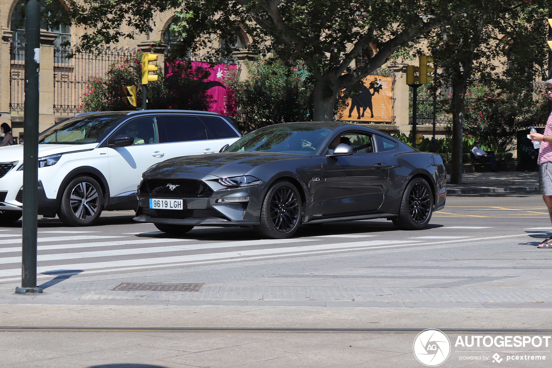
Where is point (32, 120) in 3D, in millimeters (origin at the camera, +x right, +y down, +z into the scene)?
(-1887, -491, 6027)

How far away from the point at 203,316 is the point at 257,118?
25422 millimetres

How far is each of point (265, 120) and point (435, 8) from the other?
928 centimetres

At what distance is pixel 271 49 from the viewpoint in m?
26.3

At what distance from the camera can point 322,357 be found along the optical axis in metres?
4.42

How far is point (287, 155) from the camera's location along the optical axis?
10266mm

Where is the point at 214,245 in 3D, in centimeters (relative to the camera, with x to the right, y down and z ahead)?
(-75, 75, 947)

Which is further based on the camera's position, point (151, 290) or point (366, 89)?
point (366, 89)

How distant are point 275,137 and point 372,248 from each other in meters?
2.41

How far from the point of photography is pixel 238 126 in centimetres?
3008

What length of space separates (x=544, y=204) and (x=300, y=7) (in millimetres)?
9338

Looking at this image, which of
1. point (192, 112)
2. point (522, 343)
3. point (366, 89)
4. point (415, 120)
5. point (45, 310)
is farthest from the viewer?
point (366, 89)

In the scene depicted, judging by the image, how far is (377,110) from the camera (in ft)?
127

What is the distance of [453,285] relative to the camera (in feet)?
22.1

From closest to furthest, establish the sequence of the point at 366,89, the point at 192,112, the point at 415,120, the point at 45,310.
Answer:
the point at 45,310 < the point at 192,112 < the point at 415,120 < the point at 366,89

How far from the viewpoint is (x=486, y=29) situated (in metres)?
26.5

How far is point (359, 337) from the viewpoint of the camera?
4914 millimetres

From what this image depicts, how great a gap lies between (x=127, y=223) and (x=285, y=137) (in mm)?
3400

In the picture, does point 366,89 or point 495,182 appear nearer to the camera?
point 495,182

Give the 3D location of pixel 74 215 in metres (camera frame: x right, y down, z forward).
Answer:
(-3.02, 0.47, 11.66)

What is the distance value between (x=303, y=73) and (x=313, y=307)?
26.4 meters

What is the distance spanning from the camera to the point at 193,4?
21.7 metres

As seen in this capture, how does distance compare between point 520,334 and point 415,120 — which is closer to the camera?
point 520,334
